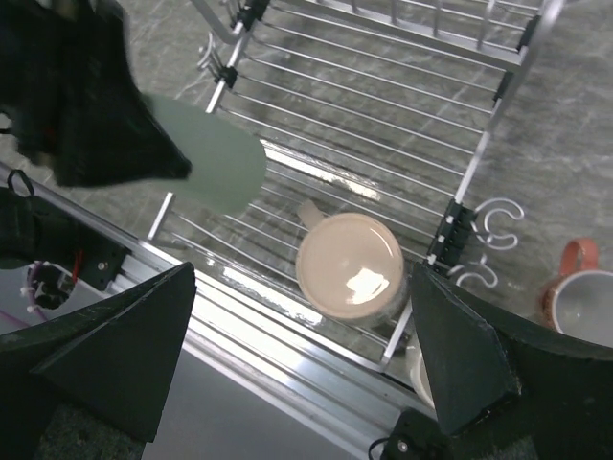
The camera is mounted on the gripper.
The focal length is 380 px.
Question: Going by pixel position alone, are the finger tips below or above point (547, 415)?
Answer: above

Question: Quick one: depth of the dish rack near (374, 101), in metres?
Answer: 0.462

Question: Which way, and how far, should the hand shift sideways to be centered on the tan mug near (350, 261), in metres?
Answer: 0.030 to the right

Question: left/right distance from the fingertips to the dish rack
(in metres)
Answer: 0.076 to the right

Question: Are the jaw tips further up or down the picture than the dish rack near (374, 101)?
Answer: down

